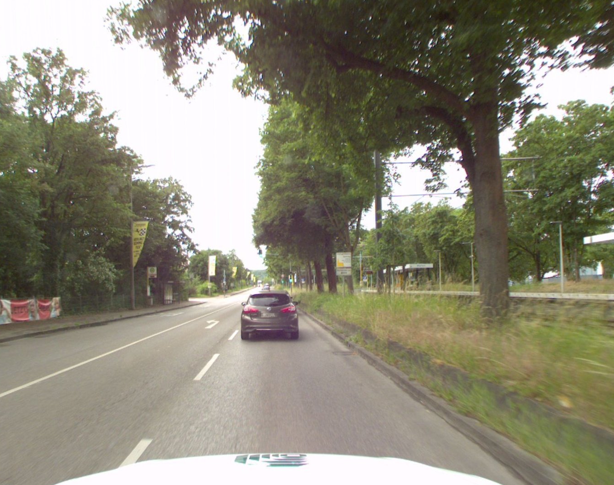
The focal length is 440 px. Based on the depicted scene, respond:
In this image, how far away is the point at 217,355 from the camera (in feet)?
32.1

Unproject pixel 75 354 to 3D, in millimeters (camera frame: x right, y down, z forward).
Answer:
(-5595, 2652, 9937)

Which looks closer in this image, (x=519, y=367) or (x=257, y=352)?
(x=519, y=367)

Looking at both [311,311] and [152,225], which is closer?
[311,311]

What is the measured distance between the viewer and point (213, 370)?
799 centimetres

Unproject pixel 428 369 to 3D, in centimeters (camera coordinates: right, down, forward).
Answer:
(176, 184, 653)

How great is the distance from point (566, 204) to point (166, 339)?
80.3 ft

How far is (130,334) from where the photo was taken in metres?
14.9

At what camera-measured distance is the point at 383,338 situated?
375 inches

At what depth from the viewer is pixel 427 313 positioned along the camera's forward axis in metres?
10.1

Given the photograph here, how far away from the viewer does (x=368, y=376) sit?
760 cm

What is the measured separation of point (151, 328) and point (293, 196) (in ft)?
31.8

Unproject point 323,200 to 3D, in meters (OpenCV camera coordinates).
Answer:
(0.82, -2.30, 25.66)

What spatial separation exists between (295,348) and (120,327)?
10436 millimetres

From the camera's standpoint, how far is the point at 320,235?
3098cm

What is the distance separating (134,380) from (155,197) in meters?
31.3

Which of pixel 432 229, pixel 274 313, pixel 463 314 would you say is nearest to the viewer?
pixel 463 314

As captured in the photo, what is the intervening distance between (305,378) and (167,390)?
231 centimetres

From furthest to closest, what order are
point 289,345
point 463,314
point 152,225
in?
point 152,225
point 289,345
point 463,314

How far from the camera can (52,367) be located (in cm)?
825

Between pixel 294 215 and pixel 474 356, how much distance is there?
25.2 meters

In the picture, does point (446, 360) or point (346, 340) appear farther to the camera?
point (346, 340)

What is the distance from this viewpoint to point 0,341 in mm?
12688
